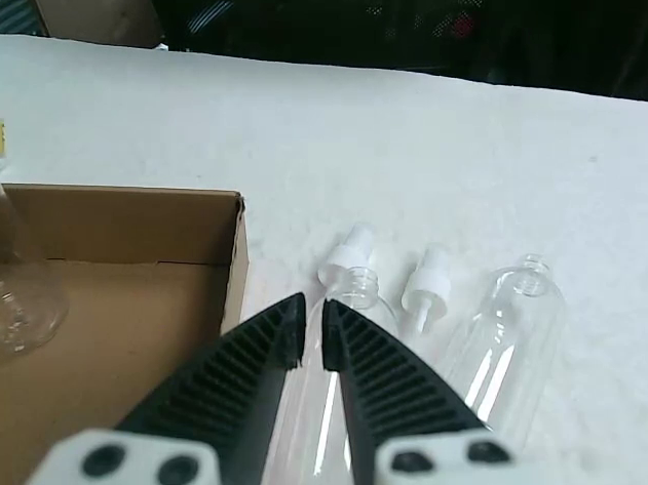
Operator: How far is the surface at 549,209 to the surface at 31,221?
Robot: About 338 millimeters.
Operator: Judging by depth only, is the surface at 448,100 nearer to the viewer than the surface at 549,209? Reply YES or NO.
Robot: NO.
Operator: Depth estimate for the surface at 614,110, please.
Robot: About 446 millimeters.
